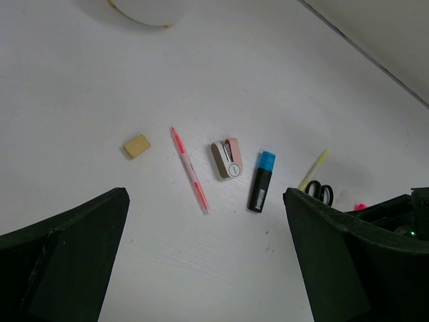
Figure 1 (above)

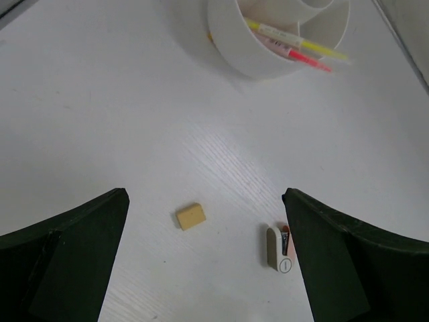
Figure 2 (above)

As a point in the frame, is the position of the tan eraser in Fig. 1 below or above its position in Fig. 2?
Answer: above
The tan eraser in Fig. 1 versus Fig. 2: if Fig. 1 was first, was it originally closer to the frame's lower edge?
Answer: no
